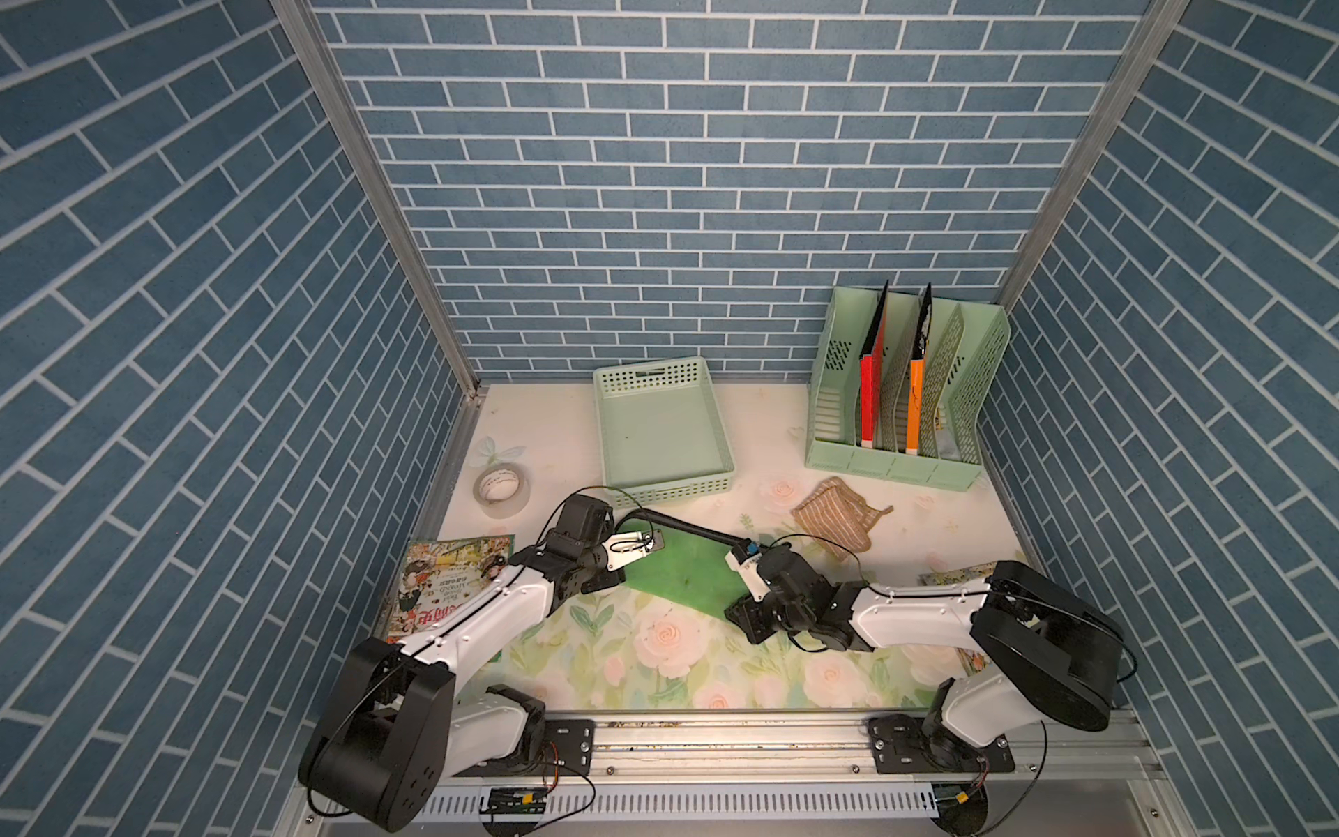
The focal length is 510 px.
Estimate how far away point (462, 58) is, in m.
0.762
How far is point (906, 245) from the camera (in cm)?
100.2
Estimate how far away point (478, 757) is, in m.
0.566
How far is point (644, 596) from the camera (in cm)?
89.4
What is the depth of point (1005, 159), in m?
0.880
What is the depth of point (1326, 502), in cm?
54.5
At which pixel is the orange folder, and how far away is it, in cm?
(918, 361), 84.7 cm
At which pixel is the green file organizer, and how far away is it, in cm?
(910, 378), 86.7 cm
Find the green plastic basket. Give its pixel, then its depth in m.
(662, 438), 1.127 m
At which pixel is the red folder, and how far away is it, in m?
(870, 371), 0.888 m
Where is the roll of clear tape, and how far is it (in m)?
(503, 491), 1.030 m
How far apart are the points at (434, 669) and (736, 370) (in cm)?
93.4
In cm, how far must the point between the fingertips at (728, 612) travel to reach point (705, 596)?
4.7
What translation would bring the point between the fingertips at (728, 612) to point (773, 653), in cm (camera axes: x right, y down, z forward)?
7.1, 5.5, -3.5
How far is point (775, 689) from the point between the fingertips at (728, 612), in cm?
13.7
